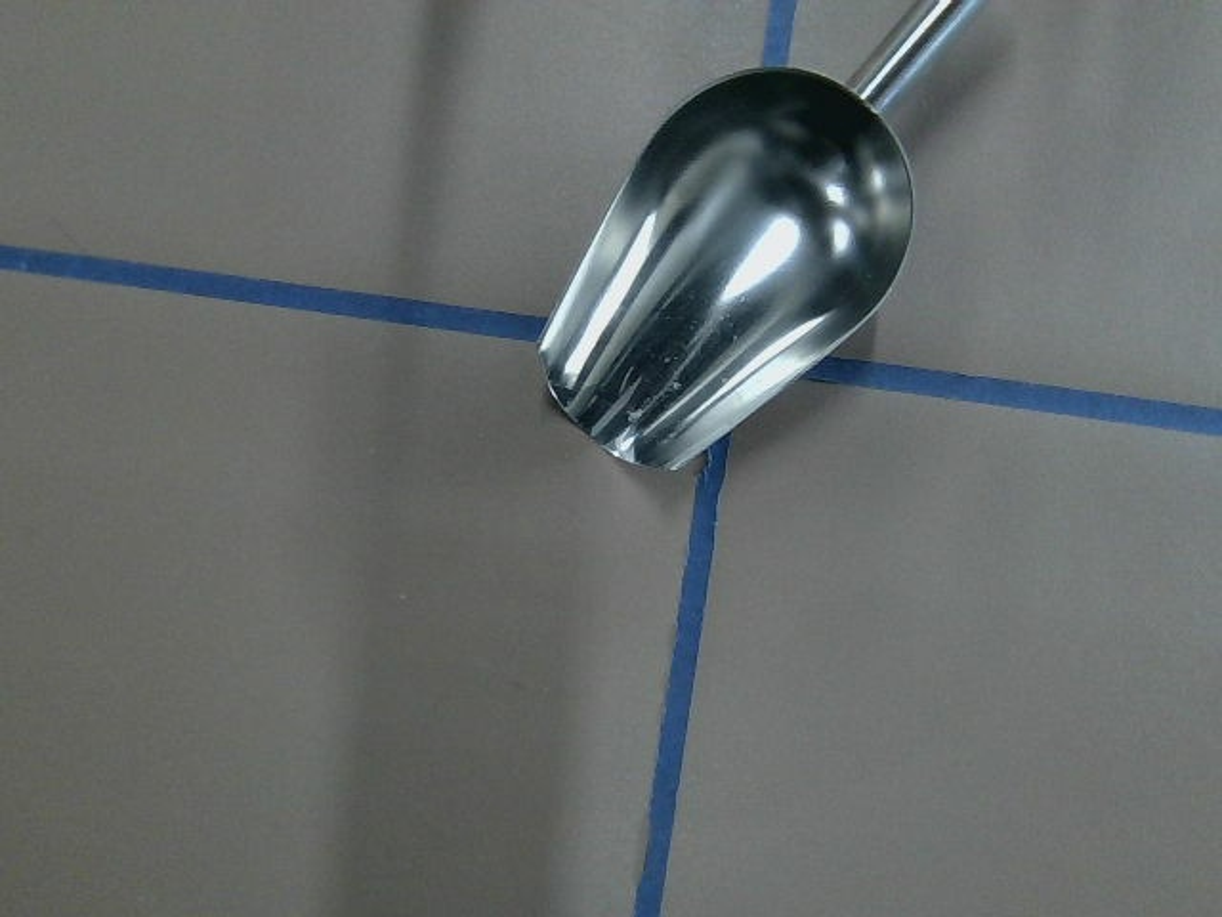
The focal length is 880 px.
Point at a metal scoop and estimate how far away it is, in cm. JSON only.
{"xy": [749, 243], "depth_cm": 31.3}
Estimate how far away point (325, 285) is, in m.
0.35
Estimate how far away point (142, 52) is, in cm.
35.5
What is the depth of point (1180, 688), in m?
0.33
